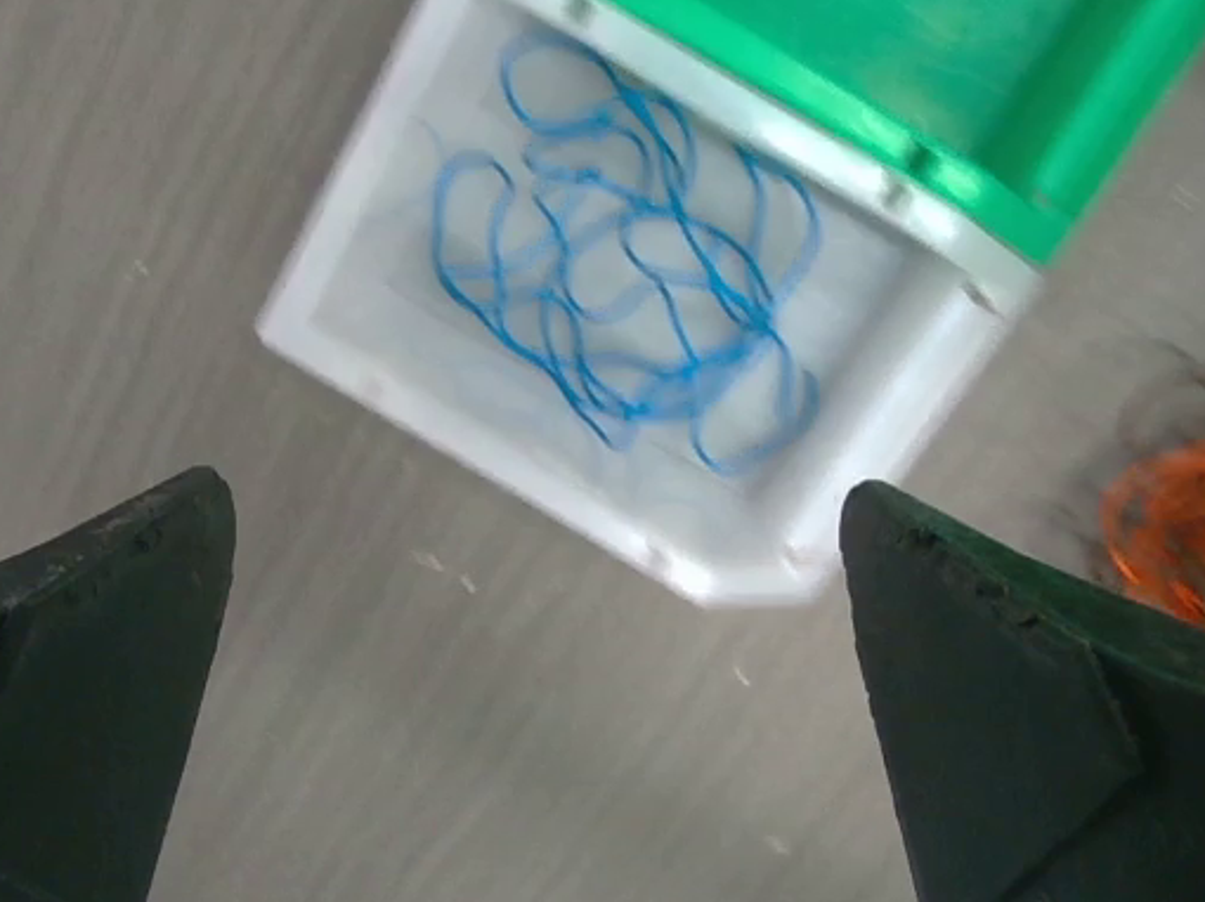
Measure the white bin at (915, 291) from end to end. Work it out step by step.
Actual size ≈ 18.3 cm
Edge pixels: (356, 129), (913, 457)
Size in pixels = √((913 - 356)² + (457 - 129)²) = 646 px
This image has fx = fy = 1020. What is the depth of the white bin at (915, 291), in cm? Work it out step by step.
Depth = focal length × actual size / size in pixels = 1020 × 18.3 / 646 = 28.9 cm
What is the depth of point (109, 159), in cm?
35.4
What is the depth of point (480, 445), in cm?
27.6
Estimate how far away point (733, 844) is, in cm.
37.8
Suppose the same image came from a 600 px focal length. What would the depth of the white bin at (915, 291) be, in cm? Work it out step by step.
Depth = focal length × actual size / size in pixels = 600 × 18.3 / 646 = 17.0 cm
